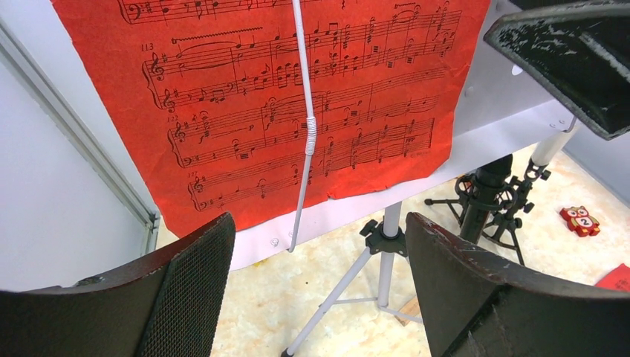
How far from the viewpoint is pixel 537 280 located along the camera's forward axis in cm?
7.2

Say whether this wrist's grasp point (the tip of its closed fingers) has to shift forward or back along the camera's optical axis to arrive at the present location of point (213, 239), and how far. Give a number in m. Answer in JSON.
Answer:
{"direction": "back", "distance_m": 0.032}

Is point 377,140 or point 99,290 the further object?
point 377,140

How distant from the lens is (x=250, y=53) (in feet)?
0.490

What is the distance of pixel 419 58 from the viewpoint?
194 mm

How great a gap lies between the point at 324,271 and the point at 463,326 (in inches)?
24.81

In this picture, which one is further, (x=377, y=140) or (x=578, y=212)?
(x=578, y=212)

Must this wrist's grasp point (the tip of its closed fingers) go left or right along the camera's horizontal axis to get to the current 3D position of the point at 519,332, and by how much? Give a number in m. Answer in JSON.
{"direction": "right", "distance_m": 0.041}

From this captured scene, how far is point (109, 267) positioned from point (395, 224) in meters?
0.628

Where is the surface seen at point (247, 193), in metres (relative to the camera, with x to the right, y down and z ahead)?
(-0.046, 0.009, 0.204)

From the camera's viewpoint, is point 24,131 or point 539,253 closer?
point 24,131

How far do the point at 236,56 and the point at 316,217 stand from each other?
12.3cm

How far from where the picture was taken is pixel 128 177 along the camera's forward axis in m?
0.780

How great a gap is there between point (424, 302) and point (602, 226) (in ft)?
2.742

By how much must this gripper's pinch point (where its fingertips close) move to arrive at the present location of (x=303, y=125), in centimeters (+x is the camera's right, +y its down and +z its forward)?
(-1.0, -5.0, 3.9)

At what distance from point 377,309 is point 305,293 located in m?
0.150

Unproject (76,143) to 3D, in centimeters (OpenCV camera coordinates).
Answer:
(-50.6, -7.2, 65.8)

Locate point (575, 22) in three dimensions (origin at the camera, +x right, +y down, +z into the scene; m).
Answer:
(0.109, -0.066, 0.135)

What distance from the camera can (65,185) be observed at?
606 millimetres

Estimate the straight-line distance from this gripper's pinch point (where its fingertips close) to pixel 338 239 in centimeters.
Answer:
61.7

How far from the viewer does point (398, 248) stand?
429 millimetres

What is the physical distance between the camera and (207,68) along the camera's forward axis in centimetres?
14.5

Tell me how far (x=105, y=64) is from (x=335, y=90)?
0.110 m

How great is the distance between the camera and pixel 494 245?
70.3 cm

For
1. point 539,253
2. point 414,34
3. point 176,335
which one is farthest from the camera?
point 539,253

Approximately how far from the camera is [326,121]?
0.195 m

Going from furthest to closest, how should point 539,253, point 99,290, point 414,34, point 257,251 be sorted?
1. point 539,253
2. point 257,251
3. point 414,34
4. point 99,290
